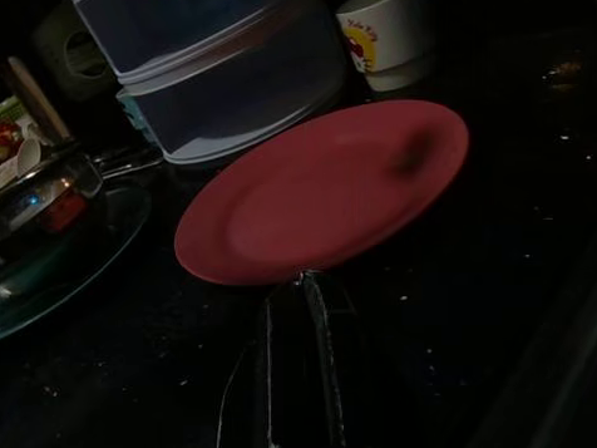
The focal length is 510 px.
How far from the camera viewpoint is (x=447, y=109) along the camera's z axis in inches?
14.30

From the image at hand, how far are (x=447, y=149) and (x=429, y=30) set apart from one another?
18.8cm

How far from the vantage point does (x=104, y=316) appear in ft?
1.212

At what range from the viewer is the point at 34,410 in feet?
1.041

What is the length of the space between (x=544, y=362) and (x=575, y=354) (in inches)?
0.63

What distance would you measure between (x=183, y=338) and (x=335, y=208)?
131 millimetres

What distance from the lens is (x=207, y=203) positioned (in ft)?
1.371

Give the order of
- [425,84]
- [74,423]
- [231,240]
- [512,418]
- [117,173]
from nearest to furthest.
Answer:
[512,418] → [74,423] → [231,240] → [425,84] → [117,173]

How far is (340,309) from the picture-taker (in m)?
0.087

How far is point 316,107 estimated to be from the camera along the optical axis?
506 millimetres

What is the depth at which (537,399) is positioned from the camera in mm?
211

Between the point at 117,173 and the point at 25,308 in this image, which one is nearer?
the point at 25,308

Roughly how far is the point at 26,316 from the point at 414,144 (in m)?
0.325

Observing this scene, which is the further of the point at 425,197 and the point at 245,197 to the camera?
the point at 245,197

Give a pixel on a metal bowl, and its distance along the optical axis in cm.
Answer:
(14,218), 39.6 cm

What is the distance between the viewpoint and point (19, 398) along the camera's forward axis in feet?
1.093

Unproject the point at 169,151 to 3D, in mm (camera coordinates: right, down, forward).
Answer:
(-148, -85, 570)

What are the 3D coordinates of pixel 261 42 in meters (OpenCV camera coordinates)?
(-0.035, -0.172, 0.472)

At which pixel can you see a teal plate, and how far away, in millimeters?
(14, 301), 411 millimeters
